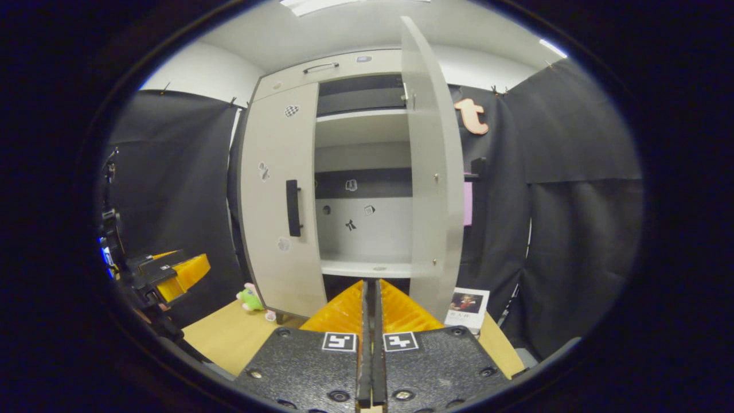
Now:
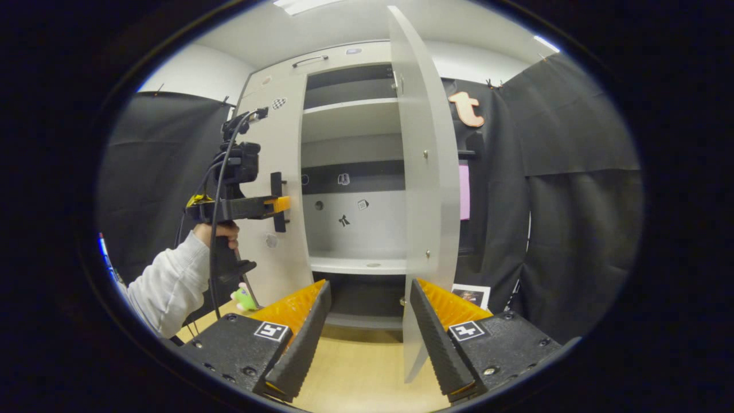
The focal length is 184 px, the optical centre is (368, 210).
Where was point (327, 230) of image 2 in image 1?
[334, 234]
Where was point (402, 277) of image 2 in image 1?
[407, 281]
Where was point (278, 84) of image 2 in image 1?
[290, 90]
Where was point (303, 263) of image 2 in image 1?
[315, 266]
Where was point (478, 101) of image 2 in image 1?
[483, 108]
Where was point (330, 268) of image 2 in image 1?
[338, 271]
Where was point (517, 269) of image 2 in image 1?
[517, 274]
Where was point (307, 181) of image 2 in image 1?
[316, 186]
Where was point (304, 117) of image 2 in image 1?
[317, 125]
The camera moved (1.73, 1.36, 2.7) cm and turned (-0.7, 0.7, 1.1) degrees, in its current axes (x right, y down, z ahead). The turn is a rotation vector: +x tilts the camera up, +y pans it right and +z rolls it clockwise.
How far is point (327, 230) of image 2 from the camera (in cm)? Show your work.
Same point in image 1: (334, 234)
Lens distortion: small
Without the rotation = (334, 234) rotated by (0.7, -0.7, -1.1) degrees = (332, 232)
Parallax in x = 332 - 327 = 5 px, too small to triangulate
Depth ~ 71.4 cm
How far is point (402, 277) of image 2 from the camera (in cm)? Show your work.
Same point in image 1: (407, 281)
Lens distortion: too large to triangulate
Depth ~ 66.0 cm
